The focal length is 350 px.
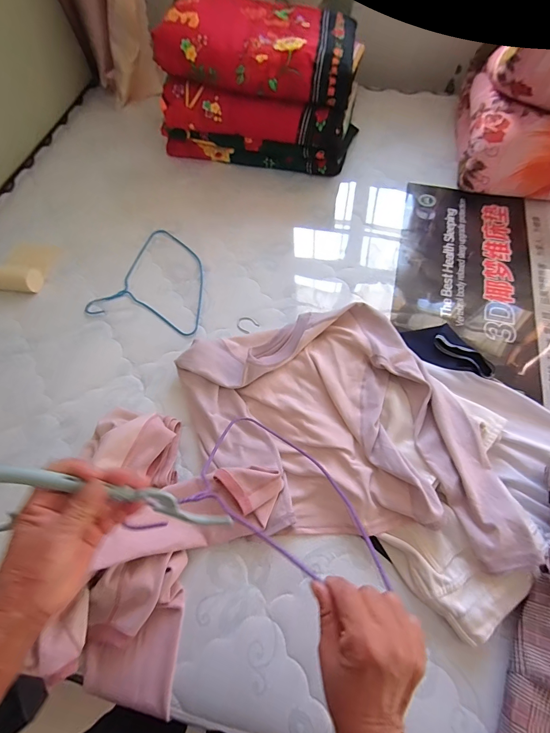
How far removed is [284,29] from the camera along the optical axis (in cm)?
97.9

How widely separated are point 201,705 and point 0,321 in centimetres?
88.3

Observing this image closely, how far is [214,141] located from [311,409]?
0.867 meters

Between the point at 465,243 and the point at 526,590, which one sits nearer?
the point at 526,590

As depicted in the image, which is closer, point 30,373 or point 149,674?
point 149,674

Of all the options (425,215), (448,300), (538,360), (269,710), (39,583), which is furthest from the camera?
(425,215)

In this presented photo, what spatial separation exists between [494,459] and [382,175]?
845 mm

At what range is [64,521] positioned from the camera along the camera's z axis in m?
0.263

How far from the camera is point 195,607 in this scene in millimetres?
571

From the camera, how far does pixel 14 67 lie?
109.8cm

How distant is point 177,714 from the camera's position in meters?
0.517

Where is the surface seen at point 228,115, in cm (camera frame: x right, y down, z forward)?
(-12.6, -68.1, 97.8)

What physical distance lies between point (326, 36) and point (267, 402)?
0.964 m

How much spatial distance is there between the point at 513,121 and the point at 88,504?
1.169m

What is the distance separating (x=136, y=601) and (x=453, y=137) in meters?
1.443

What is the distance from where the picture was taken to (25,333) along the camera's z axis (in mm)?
828

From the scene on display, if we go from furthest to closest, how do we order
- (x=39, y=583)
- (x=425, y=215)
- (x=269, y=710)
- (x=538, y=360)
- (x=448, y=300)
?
(x=425, y=215)
(x=448, y=300)
(x=538, y=360)
(x=269, y=710)
(x=39, y=583)

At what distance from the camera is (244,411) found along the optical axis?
710mm

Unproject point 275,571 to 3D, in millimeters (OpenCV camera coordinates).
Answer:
(2, 345, 591)

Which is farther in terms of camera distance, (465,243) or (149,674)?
(465,243)

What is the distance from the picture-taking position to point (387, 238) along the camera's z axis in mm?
940

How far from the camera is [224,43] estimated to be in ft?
2.927

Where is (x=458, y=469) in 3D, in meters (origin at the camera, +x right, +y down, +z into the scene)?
(0.314, 0.176, 0.598)
